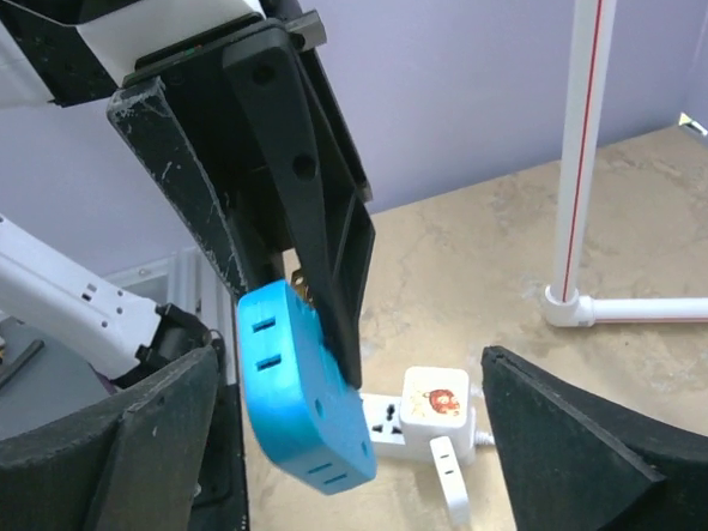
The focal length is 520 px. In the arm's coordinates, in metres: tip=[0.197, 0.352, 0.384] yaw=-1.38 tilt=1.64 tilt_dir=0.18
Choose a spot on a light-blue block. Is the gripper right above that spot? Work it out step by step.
Light-blue block: at (303, 404)
Where the gripper would land: below the picture
Gap right in the picture ≈ -0.012 m
Gap up in the picture ≈ -0.018 m, ignoring height (the point only appears above the landing spot because of the viewpoint)
Picture right, in the arm's axes = (cos(yaw), sin(yaw)) = (cos(-1.38), sin(-1.38)) = (0.190, -0.982)
Picture up, in the arm's axes = (-sin(yaw), cos(yaw)) = (0.982, 0.190)
Move = gap right * picture right + gap up * picture up = -0.012 * (0.190, -0.982) + (-0.018) * (0.982, 0.190) = (-0.020, 0.008) m
Goal = tip + move = (0.197, 0.352) + (-0.020, 0.008) = (0.177, 0.360) m
Length of the move = sqrt((-0.020)^2 + 0.008^2) = 0.022 m
Lined up (within 0.02 m)? 0.022 >= 0.02, so no
